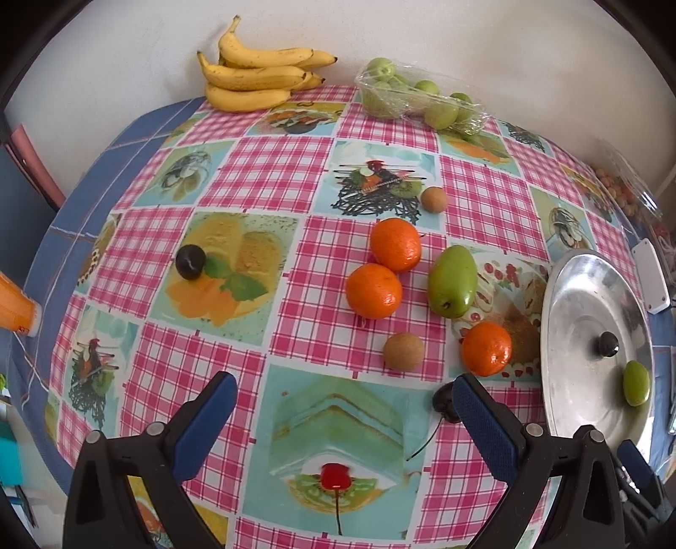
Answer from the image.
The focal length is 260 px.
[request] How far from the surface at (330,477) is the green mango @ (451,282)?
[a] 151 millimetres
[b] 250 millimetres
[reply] a
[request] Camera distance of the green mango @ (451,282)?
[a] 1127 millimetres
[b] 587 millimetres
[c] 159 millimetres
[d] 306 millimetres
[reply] c
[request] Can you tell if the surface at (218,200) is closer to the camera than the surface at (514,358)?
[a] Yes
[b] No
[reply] b
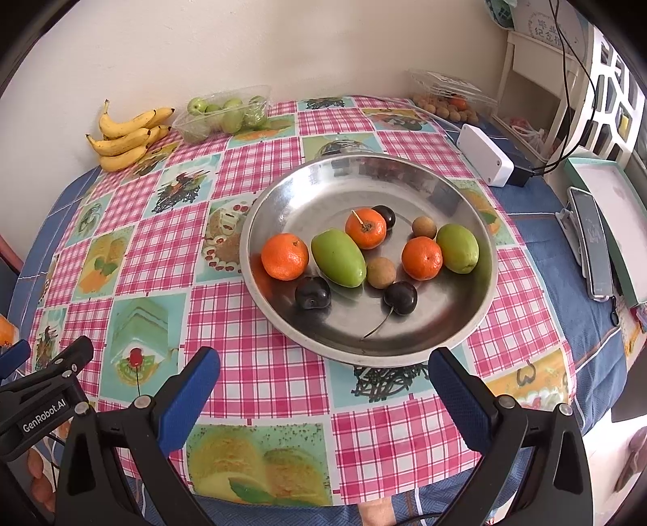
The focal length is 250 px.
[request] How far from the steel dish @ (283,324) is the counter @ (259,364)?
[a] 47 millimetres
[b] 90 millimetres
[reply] a
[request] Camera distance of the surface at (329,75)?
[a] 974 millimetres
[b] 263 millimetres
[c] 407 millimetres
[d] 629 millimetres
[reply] c
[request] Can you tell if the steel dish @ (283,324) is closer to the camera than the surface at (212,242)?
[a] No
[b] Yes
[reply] b
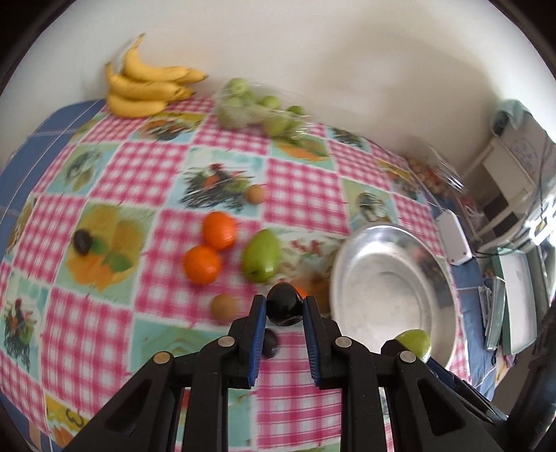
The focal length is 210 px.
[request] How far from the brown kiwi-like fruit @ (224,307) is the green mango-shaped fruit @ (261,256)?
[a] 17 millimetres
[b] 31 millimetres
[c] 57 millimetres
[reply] c
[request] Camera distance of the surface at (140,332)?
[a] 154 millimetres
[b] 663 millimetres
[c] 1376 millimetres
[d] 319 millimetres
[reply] a
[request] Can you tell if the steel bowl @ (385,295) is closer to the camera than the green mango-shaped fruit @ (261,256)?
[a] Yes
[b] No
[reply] b
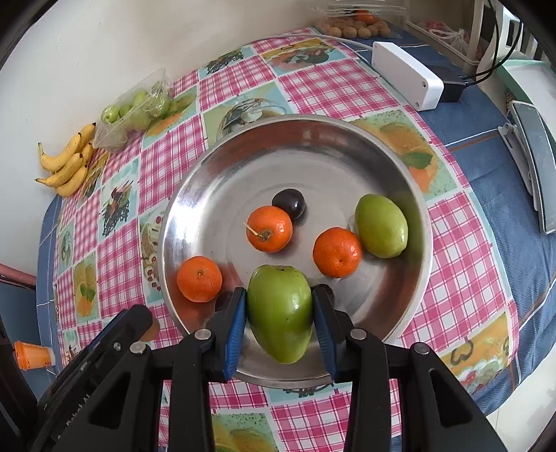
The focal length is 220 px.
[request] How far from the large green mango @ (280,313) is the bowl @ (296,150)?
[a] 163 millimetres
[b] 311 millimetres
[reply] a
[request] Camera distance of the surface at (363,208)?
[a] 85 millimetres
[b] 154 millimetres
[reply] b
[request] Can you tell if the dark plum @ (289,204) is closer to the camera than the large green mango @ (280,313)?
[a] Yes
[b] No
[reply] b
